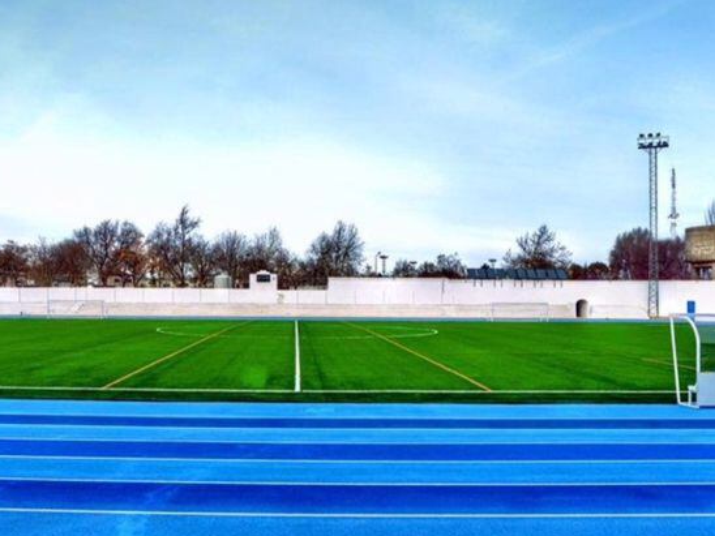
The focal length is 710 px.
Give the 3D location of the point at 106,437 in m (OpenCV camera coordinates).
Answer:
(-3.47, 2.34, 9.38)

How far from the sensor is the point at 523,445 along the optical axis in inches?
380

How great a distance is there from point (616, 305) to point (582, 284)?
10.5 ft

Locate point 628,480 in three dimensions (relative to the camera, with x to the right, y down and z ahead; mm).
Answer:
(2907, 2320, 8033)

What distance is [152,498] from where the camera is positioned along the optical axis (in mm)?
6752

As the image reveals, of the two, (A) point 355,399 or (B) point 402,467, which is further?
(A) point 355,399

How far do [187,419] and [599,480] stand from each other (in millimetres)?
5961

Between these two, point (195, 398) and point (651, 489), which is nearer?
point (651, 489)

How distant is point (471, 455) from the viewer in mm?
8976

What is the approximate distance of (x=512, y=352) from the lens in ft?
78.8

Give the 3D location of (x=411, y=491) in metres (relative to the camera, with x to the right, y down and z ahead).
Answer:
(0.54, 2.31, 7.37)

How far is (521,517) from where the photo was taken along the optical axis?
6679 mm

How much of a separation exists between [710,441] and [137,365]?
522 inches

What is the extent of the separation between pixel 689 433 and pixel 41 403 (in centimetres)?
1040

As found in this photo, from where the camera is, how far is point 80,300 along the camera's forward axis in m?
58.5

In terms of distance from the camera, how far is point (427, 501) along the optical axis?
704cm

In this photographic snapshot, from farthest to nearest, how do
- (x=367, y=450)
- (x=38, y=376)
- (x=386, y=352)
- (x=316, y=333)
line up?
(x=316, y=333), (x=386, y=352), (x=38, y=376), (x=367, y=450)

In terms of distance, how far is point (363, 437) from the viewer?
32.3 ft

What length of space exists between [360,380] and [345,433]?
591 cm

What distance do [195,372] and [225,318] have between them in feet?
119

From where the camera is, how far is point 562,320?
54.8 m

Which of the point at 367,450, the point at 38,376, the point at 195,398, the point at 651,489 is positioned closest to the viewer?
the point at 651,489

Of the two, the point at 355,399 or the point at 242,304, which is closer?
the point at 355,399
